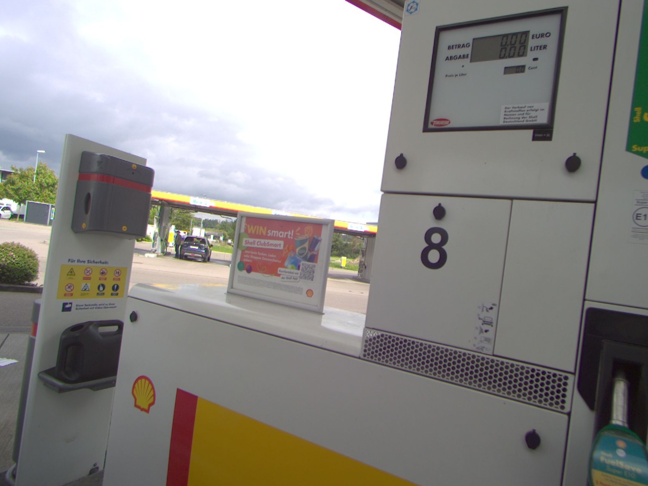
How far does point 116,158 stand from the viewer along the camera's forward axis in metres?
2.16

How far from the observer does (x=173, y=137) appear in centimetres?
209

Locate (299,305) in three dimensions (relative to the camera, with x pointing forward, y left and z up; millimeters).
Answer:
(13159, 791, -1984)

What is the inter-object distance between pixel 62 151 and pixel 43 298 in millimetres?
7150

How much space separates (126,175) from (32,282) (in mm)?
8629

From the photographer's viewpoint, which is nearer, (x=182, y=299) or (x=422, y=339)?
(x=422, y=339)

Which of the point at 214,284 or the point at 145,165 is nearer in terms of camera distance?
the point at 145,165

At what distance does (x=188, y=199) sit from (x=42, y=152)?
1388 inches

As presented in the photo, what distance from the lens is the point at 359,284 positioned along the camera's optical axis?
80.9 ft

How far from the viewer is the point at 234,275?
19676 millimetres

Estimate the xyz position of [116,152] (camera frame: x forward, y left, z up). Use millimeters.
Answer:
(2155, 1098, 460)

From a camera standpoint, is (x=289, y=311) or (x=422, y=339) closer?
(x=422, y=339)

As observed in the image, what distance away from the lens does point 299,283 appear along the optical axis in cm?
2044

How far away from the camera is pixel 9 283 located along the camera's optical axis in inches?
322

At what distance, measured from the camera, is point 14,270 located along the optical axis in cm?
809

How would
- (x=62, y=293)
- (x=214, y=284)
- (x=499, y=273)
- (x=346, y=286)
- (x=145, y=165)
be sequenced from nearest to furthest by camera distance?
(x=145, y=165), (x=62, y=293), (x=214, y=284), (x=346, y=286), (x=499, y=273)

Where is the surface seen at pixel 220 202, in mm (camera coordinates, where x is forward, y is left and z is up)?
(24081, 6147, 2308)

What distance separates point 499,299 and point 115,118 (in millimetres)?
28639

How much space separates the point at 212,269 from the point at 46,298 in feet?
45.2

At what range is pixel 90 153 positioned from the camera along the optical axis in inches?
81.2

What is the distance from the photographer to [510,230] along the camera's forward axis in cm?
2425

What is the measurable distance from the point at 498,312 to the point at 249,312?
49.7ft

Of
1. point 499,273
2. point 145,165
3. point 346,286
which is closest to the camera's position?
point 145,165
